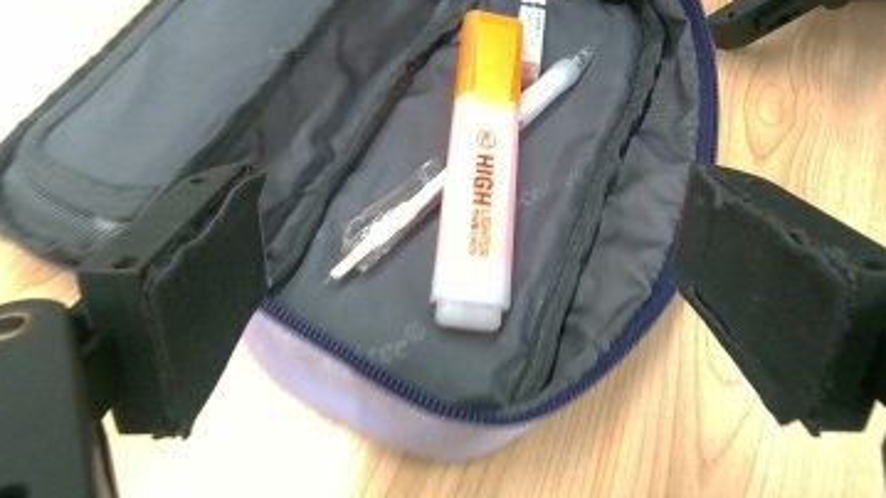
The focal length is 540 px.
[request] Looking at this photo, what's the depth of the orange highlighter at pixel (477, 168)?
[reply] approximately 18.6 cm
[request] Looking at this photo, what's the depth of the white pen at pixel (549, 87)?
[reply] approximately 22.1 cm
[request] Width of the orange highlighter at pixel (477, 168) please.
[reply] approximately 2.5 cm
